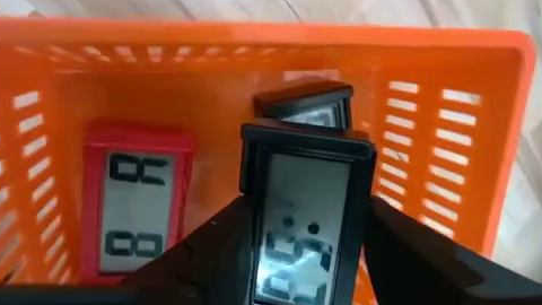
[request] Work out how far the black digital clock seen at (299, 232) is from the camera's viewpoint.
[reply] It's 10.1cm away.
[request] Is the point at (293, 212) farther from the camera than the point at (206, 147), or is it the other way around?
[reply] The point at (206, 147) is the more distant one.
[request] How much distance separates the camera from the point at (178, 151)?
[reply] About 12.5cm from the camera.
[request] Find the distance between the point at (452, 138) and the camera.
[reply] About 12.5cm.
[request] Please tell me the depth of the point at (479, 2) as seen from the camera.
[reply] Looks like 15.9cm.
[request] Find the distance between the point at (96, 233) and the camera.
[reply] Roughly 12.6cm from the viewpoint.
